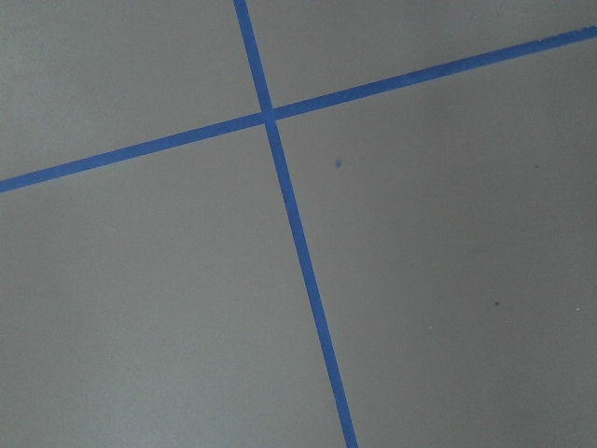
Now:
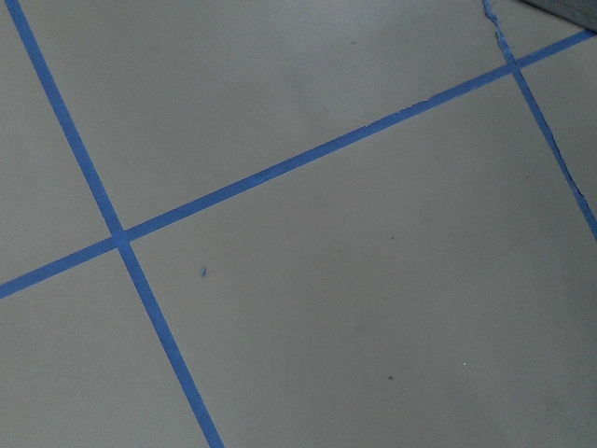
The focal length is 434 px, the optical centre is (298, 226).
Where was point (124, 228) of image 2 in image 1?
[274, 106]
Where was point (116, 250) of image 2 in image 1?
[262, 126]
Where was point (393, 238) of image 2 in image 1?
[537, 167]
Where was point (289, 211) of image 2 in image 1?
[435, 118]
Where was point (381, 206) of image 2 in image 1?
[533, 131]
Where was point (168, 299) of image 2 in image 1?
[302, 181]
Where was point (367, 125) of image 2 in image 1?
[541, 39]
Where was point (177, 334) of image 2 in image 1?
[304, 215]
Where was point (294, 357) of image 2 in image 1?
[407, 261]
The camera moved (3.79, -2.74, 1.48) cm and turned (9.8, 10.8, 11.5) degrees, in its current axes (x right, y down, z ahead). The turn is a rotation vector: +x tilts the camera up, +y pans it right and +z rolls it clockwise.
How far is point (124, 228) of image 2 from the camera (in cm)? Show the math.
In image 1: (274, 106)
Lens distortion: small
Without the rotation = (274, 106) rotated by (-9.8, -10.8, -11.5) degrees = (176, 196)
Shift in x = 176 - 124 = 52 px
Pixels from centre = 176 - 298 = -122 px
Depth = (focal length * move right - pixels from centre * move ahead) / shift = (434 * 3.79 - (-122) * 1.48) / 52 = (1644.86 - (-180.56)) / 52 = 1825.42 / 52 = 35.1 cm
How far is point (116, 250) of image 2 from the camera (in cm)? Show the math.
In image 1: (262, 126)
Lens distortion: small
Without the rotation = (262, 126) rotated by (-9.8, -10.8, -11.5) degrees = (167, 217)
Shift in x = 167 - 116 = 51 px
Pixels from centre = 167 - 298 = -131 px
Depth = (focal length * move right - pixels from centre * move ahead) / shift = (434 * 3.79 - (-131) * 1.48) / 51 = (1644.86 - (-193.88)) / 51 = 1838.74 / 51 = 36.1 cm
